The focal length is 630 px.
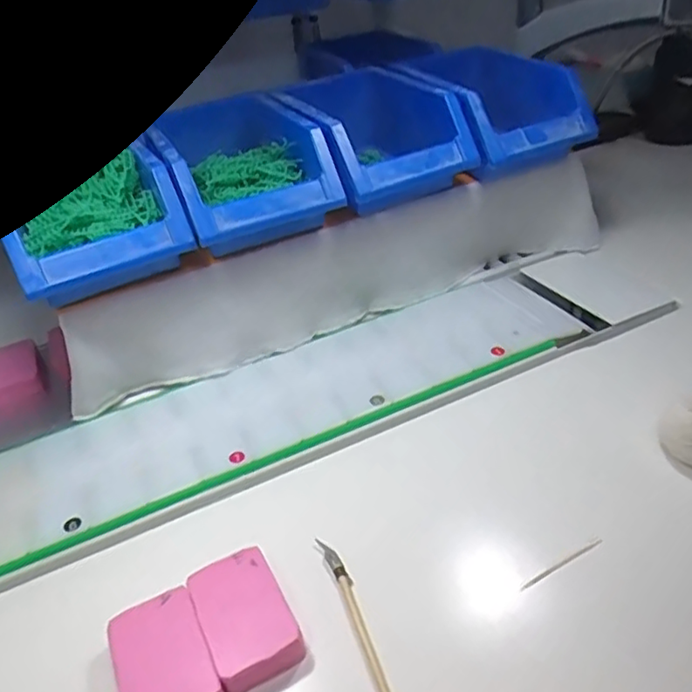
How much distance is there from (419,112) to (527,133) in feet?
0.336

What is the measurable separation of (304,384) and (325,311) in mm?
90

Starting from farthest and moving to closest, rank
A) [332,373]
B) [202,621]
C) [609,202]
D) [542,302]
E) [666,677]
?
[609,202] → [666,677] → [542,302] → [332,373] → [202,621]

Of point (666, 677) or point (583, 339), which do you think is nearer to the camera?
point (583, 339)

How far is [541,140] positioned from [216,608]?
1.549 ft

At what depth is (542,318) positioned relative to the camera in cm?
56.7

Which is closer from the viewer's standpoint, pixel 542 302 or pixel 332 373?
pixel 332 373

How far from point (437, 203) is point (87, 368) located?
337 millimetres

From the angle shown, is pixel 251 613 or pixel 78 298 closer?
pixel 251 613

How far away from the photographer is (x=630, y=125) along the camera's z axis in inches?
37.51

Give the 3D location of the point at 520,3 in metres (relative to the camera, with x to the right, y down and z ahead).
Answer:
(0.224, -0.439, 0.802)

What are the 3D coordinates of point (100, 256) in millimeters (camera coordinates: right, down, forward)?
(-176, -65, 452)

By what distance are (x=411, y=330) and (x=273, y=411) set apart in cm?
15.9

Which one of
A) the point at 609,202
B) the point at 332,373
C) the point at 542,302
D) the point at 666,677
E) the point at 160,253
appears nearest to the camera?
the point at 160,253

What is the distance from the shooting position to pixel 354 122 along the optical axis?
675 millimetres

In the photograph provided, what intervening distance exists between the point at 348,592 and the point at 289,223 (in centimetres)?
28.1

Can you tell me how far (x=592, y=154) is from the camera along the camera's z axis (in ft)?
3.019

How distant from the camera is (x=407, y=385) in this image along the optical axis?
1.667ft

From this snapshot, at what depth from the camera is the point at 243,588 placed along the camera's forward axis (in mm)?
355

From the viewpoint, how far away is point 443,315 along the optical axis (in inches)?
22.80

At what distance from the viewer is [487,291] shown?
0.615 meters

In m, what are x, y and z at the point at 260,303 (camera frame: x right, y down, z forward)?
(-0.074, -0.037, 0.542)

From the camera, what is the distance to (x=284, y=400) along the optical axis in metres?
0.493
